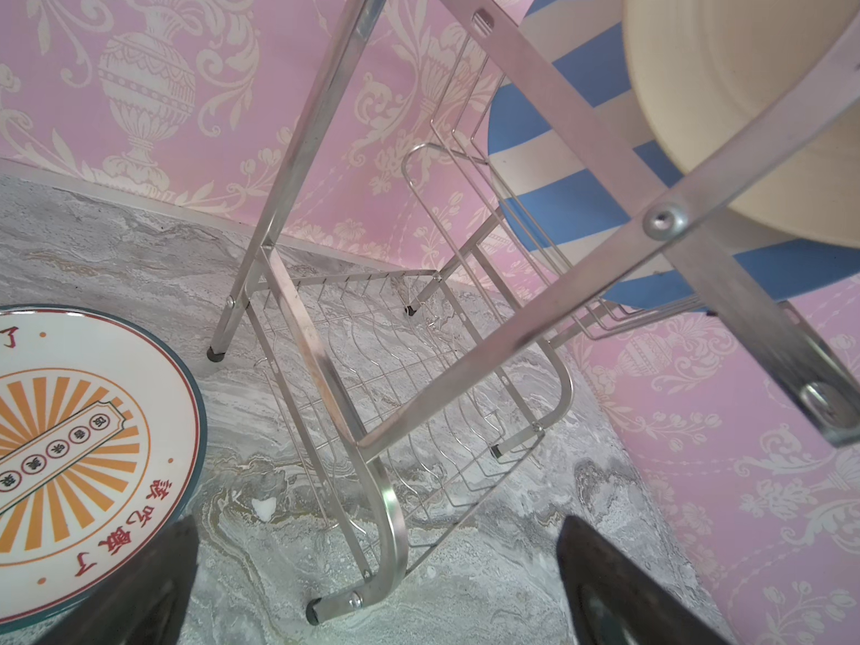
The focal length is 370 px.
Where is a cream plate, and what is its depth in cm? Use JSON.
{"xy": [30, 415], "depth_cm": 25.9}
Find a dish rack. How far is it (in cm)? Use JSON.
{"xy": [405, 366], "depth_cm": 51.5}
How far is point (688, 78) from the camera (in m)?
0.16
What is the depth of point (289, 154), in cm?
22.6
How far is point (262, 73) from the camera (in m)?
0.38
